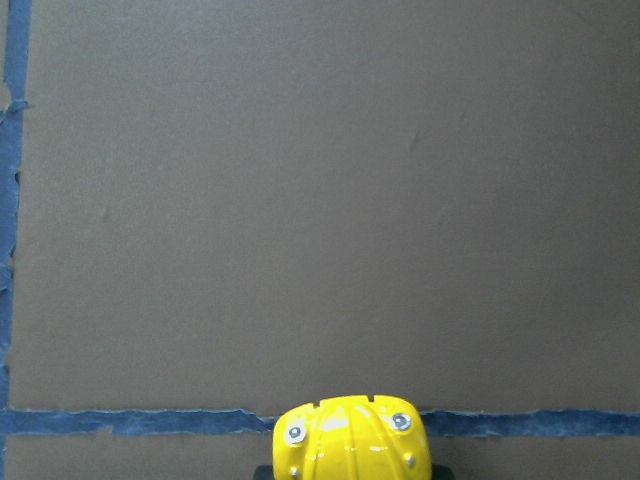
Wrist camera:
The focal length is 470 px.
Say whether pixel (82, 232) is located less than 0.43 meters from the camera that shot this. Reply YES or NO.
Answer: YES.
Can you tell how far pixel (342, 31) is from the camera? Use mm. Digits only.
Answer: 191
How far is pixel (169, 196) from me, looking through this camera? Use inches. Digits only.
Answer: 7.3
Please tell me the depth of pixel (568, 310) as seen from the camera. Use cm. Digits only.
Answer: 17.3
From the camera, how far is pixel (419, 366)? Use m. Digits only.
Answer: 0.173
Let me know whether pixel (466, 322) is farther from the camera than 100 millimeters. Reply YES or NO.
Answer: YES.
